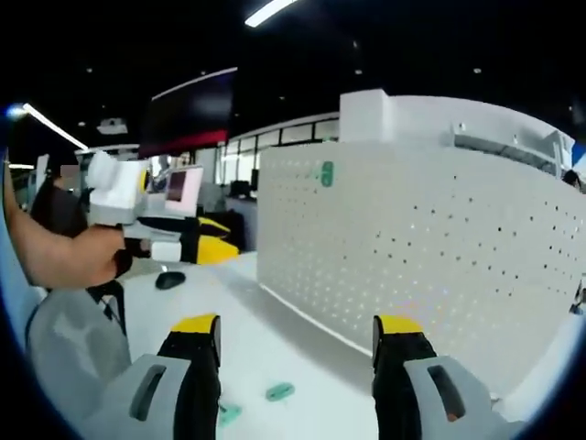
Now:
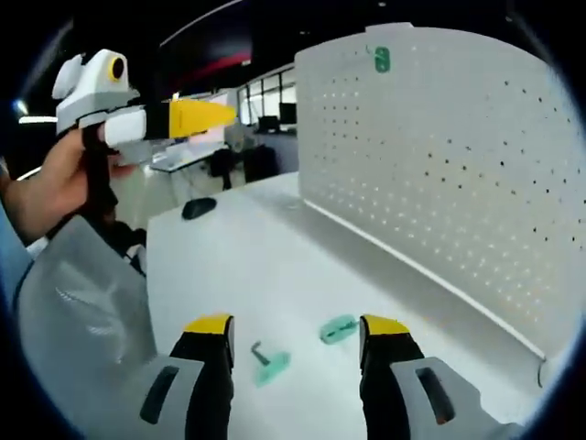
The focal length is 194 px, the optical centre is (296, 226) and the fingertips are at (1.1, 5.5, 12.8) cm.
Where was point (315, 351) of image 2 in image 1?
[261, 406]
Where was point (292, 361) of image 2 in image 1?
[244, 412]
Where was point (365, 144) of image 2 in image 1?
[310, 244]
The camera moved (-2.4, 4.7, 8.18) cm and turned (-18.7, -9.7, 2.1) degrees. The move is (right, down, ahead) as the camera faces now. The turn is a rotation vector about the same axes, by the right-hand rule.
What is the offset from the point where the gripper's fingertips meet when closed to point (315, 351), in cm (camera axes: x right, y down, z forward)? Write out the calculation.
In image 1: (261, 406)
Lens distortion: too large to triangulate
Depth ≈ 17.9 cm
Right of the camera ≈ 2.1 cm
Down from the camera ≈ 13.5 cm
Offset = (right, down, depth) - fingertips = (2.1, 13.5, 17.9) - (1.1, 5.5, 12.8) = (1.0, 8.0, 5.1) cm
Would closing now pinch that exact spot? no
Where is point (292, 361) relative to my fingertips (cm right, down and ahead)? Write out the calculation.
In image 1: (244, 412)
Lens distortion: too large to triangulate
Depth ≈ 16.9 cm
Right of the camera ≈ -0.4 cm
Down from the camera ≈ 14.2 cm
Offset = (right, down, depth) - fingertips = (-0.4, 14.2, 16.9) - (1.1, 5.5, 12.8) = (-1.5, 8.7, 4.1) cm
Would closing now pinch that exact spot? no
